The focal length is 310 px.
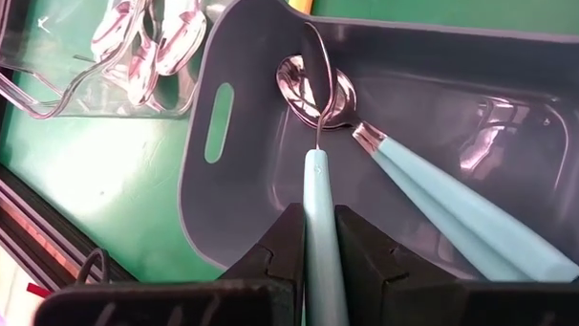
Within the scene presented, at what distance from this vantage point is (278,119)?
0.745ft

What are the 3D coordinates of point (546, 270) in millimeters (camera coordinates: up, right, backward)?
(-51, 122, -145)

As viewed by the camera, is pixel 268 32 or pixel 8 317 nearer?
pixel 268 32

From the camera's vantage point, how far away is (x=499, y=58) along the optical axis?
5.93 inches

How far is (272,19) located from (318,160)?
97 mm

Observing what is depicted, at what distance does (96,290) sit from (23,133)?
1.545 feet

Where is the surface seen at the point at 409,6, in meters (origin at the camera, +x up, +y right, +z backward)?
(0.100, 0.077, -0.196)

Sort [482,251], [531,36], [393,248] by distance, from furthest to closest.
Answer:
1. [482,251]
2. [531,36]
3. [393,248]

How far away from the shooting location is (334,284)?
78 mm

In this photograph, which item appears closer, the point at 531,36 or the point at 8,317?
the point at 531,36

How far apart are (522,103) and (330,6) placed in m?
0.14

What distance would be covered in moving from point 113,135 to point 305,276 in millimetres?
303

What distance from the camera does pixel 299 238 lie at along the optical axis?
0.256 ft

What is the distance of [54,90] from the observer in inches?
13.86

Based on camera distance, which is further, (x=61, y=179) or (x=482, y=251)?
(x=61, y=179)

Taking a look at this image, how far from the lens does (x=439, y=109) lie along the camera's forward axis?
18.7cm

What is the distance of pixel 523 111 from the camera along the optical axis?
16.9 centimetres

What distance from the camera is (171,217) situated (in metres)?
0.28

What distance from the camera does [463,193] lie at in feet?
0.54

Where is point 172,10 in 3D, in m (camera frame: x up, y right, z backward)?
(0.135, -0.104, -0.272)

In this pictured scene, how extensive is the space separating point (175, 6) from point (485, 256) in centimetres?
29.9

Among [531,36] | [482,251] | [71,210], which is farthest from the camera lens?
[71,210]

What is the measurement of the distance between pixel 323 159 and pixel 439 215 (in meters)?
0.10
